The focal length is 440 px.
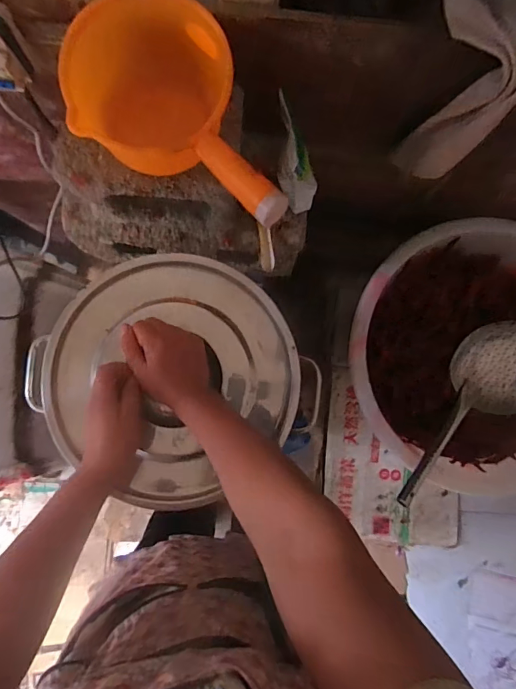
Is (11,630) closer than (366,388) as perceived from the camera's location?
Yes

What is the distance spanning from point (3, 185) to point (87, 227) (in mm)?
481

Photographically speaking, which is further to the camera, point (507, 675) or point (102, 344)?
point (507, 675)

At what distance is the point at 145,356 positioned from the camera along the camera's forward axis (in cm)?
49.5

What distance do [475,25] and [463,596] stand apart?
1.448 metres

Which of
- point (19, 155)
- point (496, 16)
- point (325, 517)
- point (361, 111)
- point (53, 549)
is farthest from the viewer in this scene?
point (361, 111)

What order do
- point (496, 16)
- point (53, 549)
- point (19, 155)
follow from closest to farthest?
point (53, 549) < point (496, 16) < point (19, 155)

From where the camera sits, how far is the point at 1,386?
85.5 cm

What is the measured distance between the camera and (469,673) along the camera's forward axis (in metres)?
1.326

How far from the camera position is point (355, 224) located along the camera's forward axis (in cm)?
111.2

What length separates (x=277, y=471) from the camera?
1.321 feet

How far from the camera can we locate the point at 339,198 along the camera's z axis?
111.6 cm

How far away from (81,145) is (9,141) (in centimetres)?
34.8

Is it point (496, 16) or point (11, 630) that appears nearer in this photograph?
point (11, 630)

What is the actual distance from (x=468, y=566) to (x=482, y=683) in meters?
0.343

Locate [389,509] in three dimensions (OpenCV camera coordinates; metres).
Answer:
(0.384, 0.488, 1.305)

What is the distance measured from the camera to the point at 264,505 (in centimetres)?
39.5

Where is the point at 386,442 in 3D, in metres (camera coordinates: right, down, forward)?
(0.240, 0.186, 0.834)

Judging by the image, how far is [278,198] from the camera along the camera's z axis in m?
0.428

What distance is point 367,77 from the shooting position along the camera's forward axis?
992 millimetres

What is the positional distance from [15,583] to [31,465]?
571 mm

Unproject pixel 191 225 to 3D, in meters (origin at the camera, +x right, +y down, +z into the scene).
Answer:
(-0.103, -0.181, 0.673)

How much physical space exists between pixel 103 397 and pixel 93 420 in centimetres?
2.8
